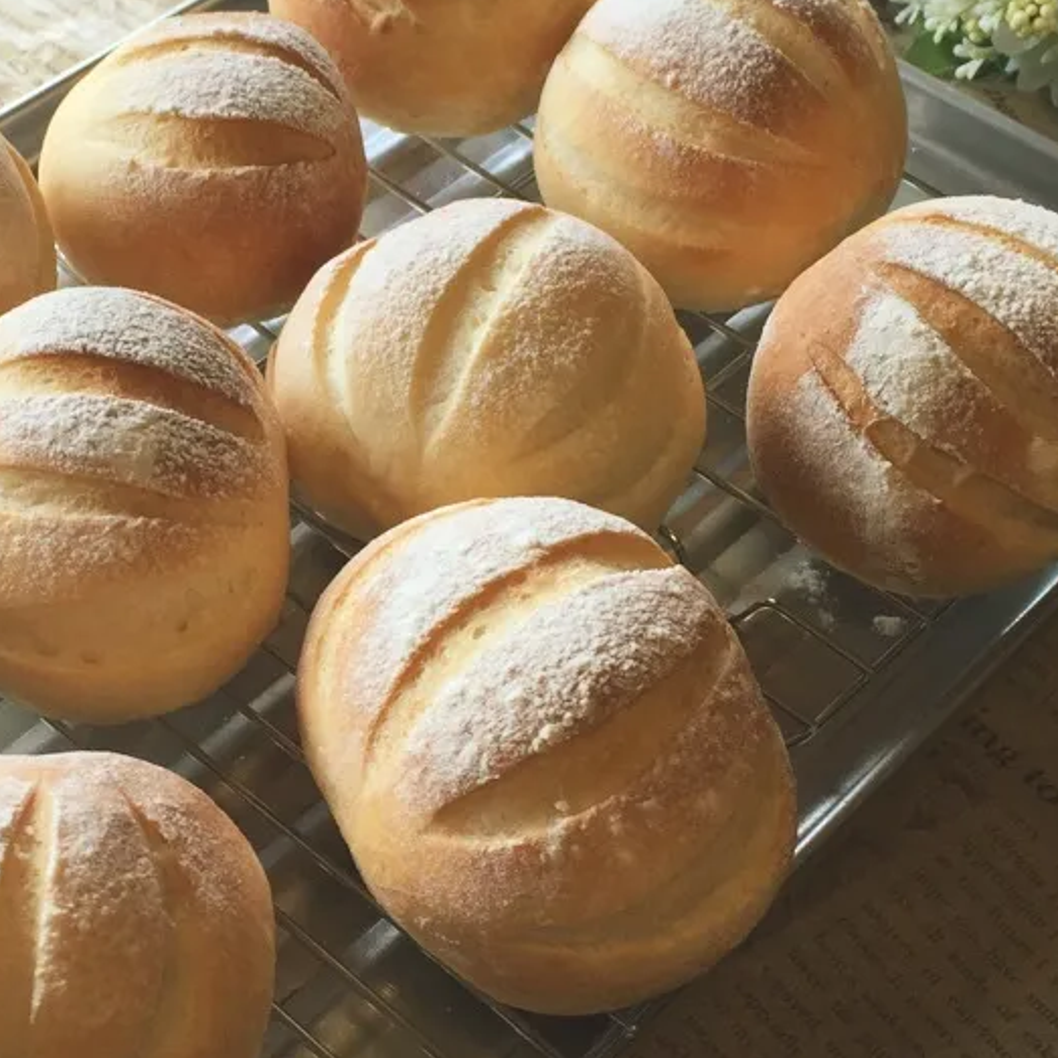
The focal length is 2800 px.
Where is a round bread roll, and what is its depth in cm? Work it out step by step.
Pixel: (547, 751)
Opposite edges: (385, 537), (704, 965)
Size in pixels = √((704 - 385)² + (965 - 537)²) = 534 px
True size ≈ 7.9 cm
Depth = focal length × true size / size in pixels = 2800 × 7.9 / 534 = 41.4 cm
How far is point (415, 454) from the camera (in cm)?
45.9
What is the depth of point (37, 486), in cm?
43.8
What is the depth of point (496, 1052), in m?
0.435
